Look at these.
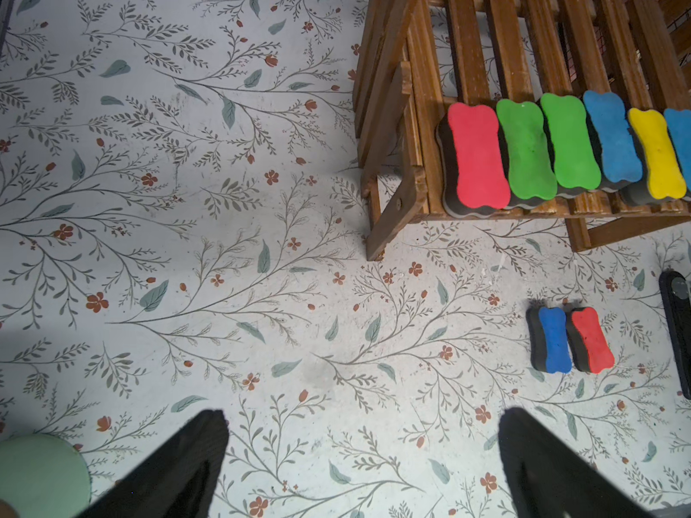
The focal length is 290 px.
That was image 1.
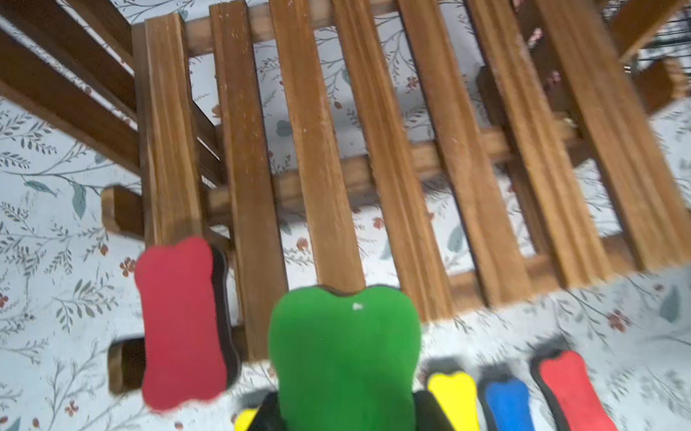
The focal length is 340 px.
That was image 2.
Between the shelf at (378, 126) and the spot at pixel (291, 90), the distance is 0.055 m.
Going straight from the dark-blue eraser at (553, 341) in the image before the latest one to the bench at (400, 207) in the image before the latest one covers 0.262 m.
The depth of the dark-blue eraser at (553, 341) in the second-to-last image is 0.322 m.
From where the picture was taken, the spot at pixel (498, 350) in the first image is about 0.334 m away.
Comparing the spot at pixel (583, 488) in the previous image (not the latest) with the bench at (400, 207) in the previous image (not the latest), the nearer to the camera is the spot at pixel (583, 488) in the previous image (not the latest).
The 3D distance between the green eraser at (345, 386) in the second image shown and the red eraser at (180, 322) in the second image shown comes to 0.098 m.
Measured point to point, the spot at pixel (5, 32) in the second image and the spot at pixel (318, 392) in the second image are 0.167 m apart.
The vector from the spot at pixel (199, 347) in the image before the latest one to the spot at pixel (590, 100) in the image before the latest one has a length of 0.391 m.
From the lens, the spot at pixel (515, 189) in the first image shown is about 0.184 m away.
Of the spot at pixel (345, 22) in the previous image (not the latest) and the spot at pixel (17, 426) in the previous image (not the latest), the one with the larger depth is the spot at pixel (345, 22) in the previous image (not the latest).
